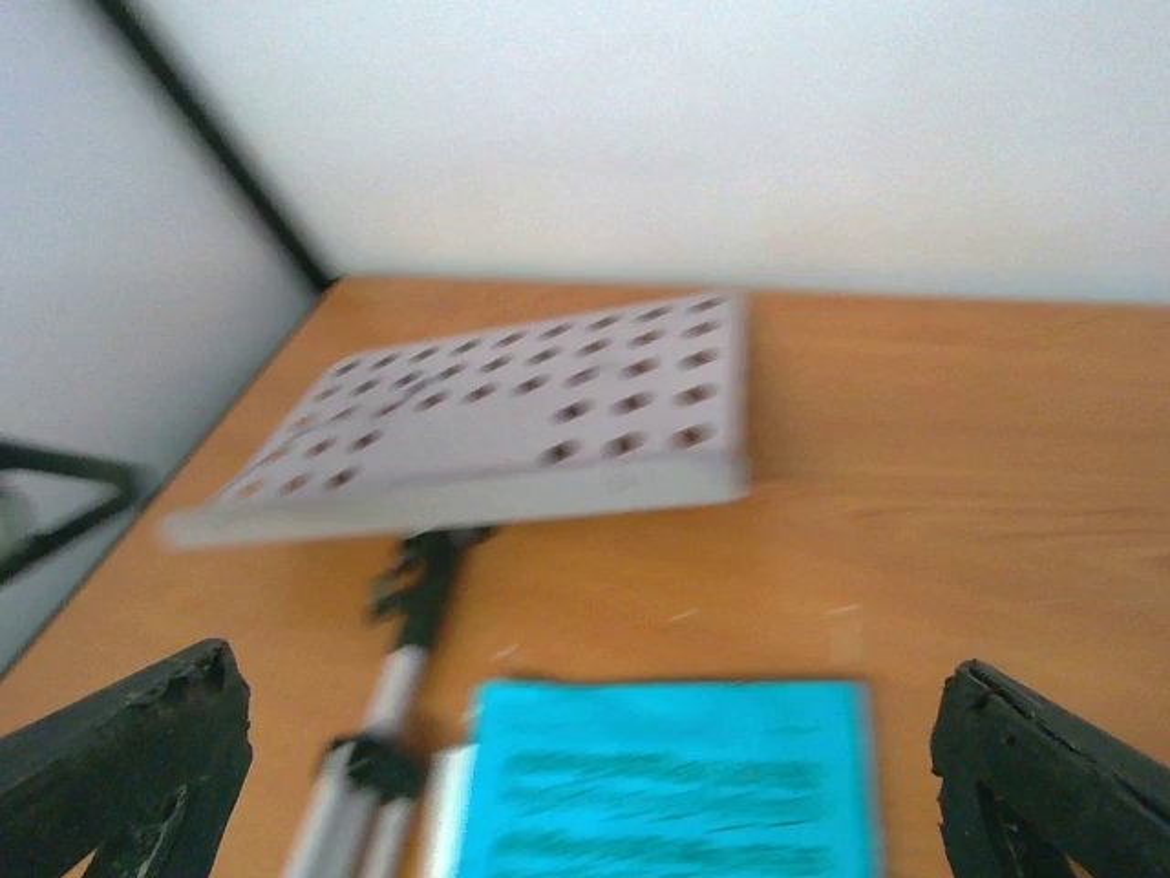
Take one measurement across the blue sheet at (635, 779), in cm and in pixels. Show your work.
True span ≈ 20.8 cm
Edges: (472, 779), (869, 779)
Span in the image = 869 - 472 = 397 px
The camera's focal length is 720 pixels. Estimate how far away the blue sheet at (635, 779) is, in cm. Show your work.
Distance from the camera = focal length × true span / span in the image = 720 × 20.8 / 397 = 37.7 cm
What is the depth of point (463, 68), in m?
0.551
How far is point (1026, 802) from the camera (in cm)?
7.6
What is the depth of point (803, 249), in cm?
55.0
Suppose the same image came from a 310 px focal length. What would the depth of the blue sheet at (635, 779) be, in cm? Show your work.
Distance from the camera = focal length × true span / span in the image = 310 × 20.8 / 397 = 16.2 cm
